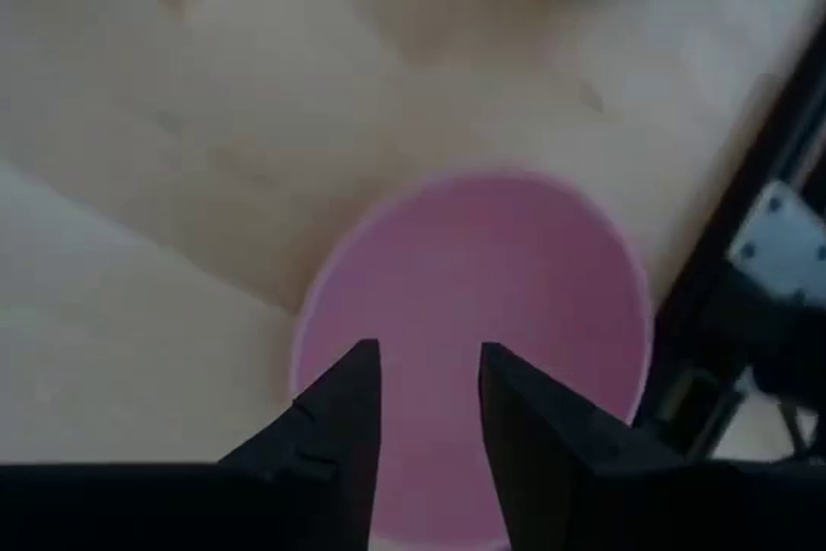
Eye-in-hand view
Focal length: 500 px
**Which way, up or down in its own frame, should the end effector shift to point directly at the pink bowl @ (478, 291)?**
down

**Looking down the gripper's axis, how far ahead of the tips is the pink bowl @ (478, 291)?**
0.13 m

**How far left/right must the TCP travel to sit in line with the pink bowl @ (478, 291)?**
0.04 m to the right

